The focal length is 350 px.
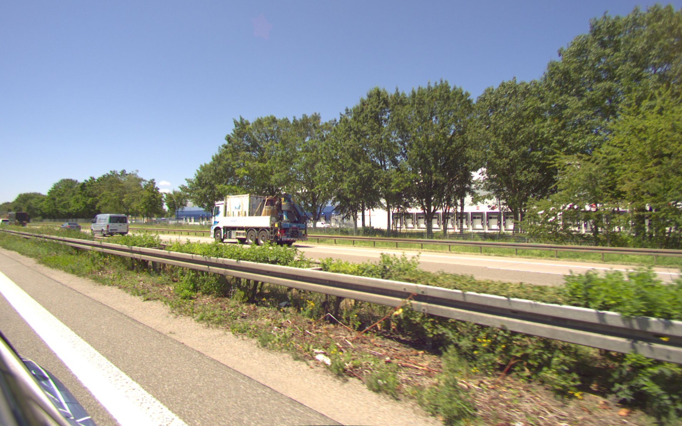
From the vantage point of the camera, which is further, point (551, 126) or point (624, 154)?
point (551, 126)

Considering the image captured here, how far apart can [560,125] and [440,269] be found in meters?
23.9

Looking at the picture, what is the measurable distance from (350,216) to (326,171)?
15789 mm

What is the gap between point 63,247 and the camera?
14.2m

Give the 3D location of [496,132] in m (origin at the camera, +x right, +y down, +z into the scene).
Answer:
(15.44, -7.37, 34.11)

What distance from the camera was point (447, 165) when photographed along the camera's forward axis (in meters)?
46.7

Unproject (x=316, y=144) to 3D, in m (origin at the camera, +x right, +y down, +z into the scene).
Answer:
(-3.04, -10.20, 54.94)

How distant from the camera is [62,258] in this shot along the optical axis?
12.2 m

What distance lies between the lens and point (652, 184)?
1963 centimetres

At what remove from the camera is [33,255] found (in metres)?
14.2

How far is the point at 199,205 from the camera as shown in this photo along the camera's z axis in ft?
245

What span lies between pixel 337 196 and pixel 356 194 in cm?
264

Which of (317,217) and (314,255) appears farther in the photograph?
(317,217)

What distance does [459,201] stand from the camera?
52010mm

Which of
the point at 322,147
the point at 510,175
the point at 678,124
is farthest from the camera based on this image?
the point at 322,147

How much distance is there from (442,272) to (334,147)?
39.1 m

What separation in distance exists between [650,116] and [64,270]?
30.5 metres

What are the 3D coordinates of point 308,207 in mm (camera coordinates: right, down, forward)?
(-1761, -299, 22533)

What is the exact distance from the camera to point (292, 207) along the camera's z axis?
2394 centimetres

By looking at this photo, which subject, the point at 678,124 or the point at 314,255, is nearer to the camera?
the point at 314,255

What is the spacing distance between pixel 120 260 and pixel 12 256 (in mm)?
8157

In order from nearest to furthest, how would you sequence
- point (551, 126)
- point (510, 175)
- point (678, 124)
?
1. point (678, 124)
2. point (551, 126)
3. point (510, 175)

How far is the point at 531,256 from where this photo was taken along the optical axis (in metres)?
19.2
